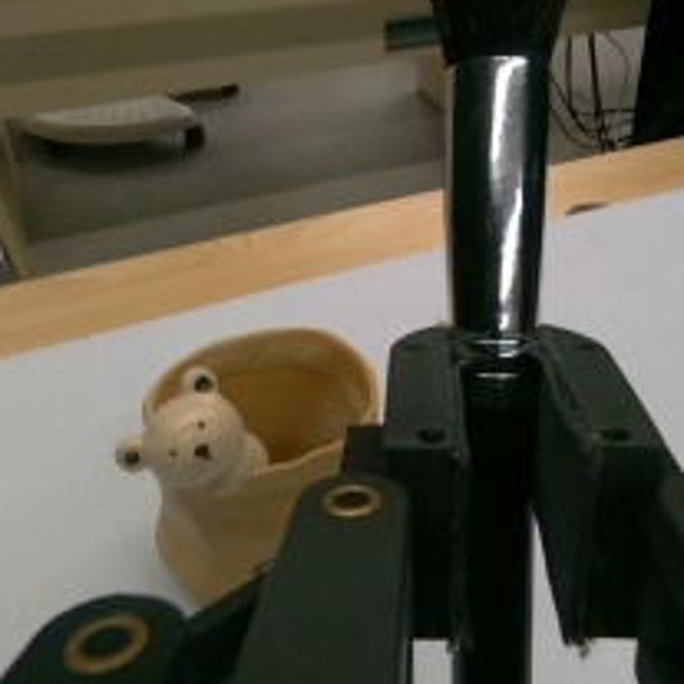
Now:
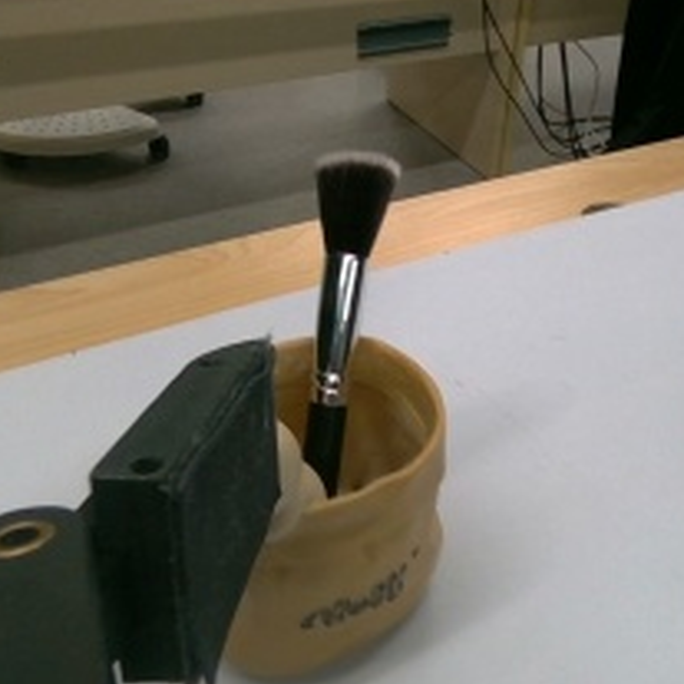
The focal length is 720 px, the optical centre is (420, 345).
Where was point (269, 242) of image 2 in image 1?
[269, 239]
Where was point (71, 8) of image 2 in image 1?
[109, 4]
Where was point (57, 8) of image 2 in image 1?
[96, 4]
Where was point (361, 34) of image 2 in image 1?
[389, 27]
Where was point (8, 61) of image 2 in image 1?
[50, 55]
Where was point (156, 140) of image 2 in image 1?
[191, 129]
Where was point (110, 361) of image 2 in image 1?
[118, 345]
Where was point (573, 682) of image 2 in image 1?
hidden
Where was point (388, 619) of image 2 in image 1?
hidden
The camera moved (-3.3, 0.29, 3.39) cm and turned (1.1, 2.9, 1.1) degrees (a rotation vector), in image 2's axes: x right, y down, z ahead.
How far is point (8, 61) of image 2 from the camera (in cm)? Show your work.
In image 1: (50, 55)
Lens distortion: small
Corrected for the turn = (50, 55) rotated by (-1.1, -2.9, -1.1) degrees = (0, 71)
Disparity in y = 71 − 61 = 10 px
Pixels from centre = 71 − 345 = -274 px
Depth = (focal length × move down − pixels from centre × move ahead) ÷ disparity = (720 × 0.29 − (-274) × 3.39) ÷ 10 = (208.8 − (-928.86)) ÷ 10 = 1137.66 ÷ 10 = 113.8 cm
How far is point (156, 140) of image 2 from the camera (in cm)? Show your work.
In image 1: (191, 129)
Lens distortion: small
Corrected for the turn = (191, 129) rotated by (-1.1, -2.9, -1.1) degrees = (148, 145)
Disparity in x = 148 − 156 = -8 px, too small to triangulate
Depth ≈ 177.3 cm
